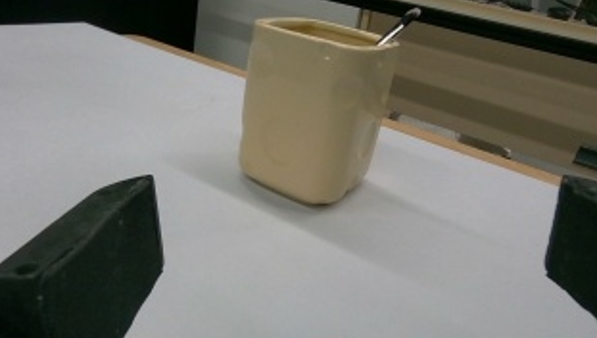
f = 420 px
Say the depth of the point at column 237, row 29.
approx. 1715 mm

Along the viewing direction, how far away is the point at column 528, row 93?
approx. 1287 mm

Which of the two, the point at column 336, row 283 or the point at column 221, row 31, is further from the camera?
the point at column 221, row 31

